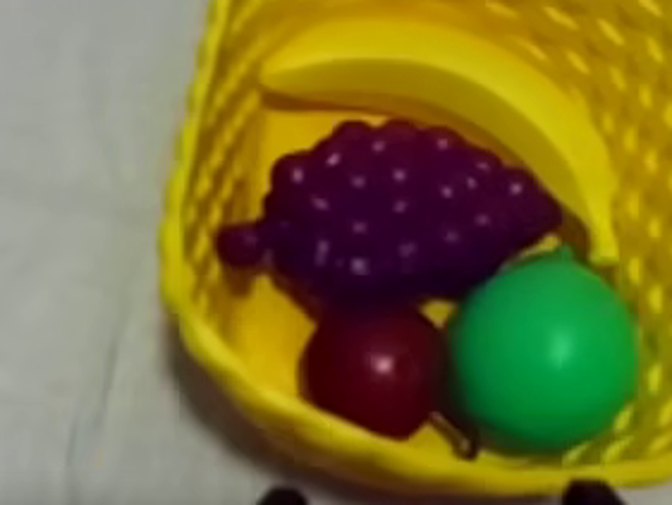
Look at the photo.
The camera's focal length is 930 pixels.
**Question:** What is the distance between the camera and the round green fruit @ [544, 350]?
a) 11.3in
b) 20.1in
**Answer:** a)

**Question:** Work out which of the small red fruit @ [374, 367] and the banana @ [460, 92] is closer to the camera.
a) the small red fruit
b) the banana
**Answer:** a)

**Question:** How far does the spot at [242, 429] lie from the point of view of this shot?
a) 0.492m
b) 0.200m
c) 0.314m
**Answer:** c)

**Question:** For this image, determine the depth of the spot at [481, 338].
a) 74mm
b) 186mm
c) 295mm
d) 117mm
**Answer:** c)

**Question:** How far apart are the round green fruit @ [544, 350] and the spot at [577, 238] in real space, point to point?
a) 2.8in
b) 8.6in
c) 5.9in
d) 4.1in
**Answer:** a)

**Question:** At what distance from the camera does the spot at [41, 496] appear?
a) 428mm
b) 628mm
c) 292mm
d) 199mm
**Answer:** c)

